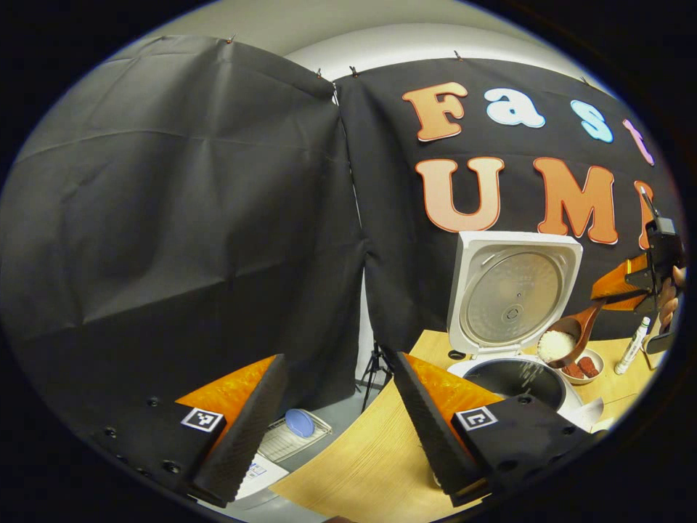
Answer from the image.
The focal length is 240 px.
the rice cooker at (512, 320) camera depth ... 34 cm
depth to point (177, 136) ... 35 cm
depth to point (268, 330) ... 63 cm
